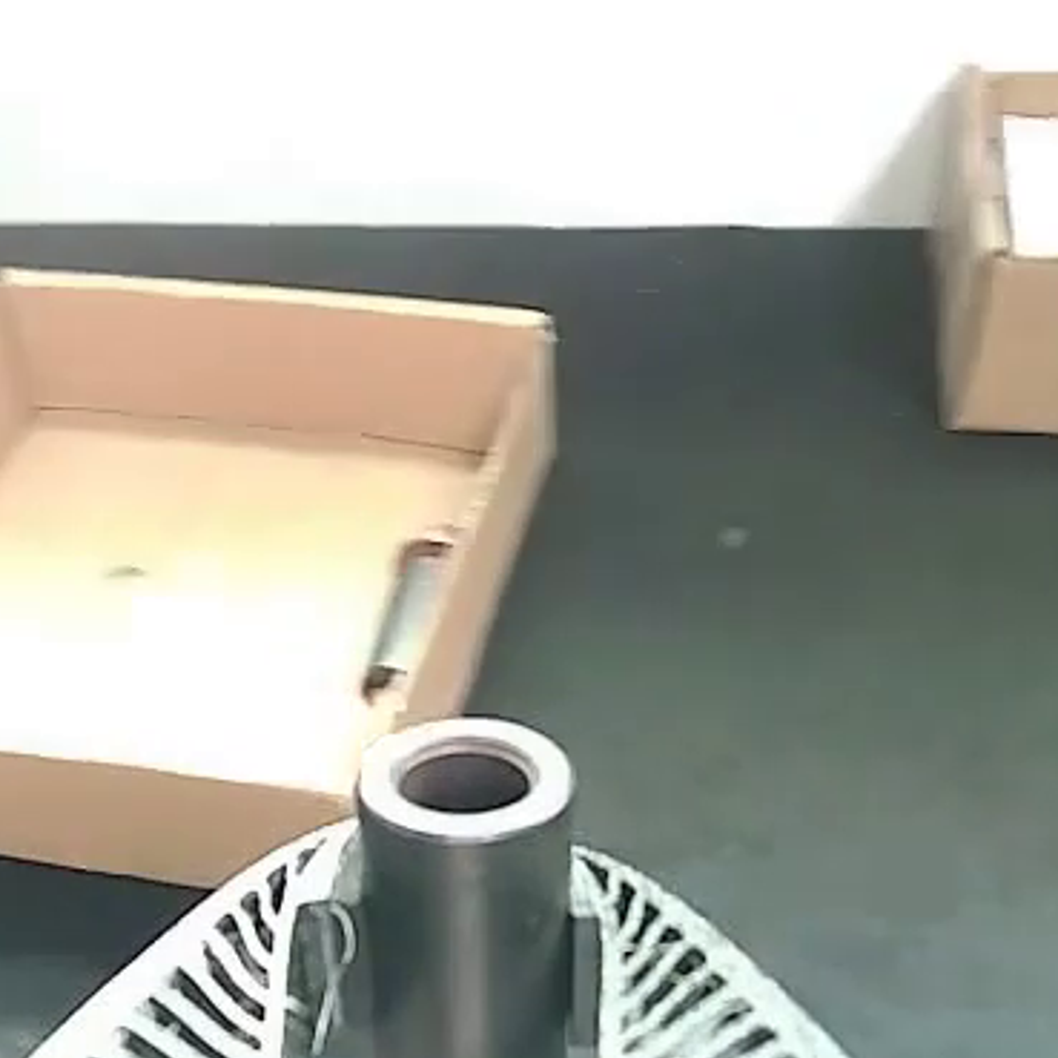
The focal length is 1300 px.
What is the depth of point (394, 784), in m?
0.115
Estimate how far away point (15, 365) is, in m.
0.367
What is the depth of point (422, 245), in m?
0.454
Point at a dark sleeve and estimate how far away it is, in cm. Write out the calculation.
Position in the image: (463, 979)
Edge pixels: (362, 933), (572, 933)
Size in the image = 572 - 362 = 210 px
Physical size ≈ 1.9 cm
Depth = focal length · physical size / size in the image = 1300 · 1.9 / 210 = 11.8 cm
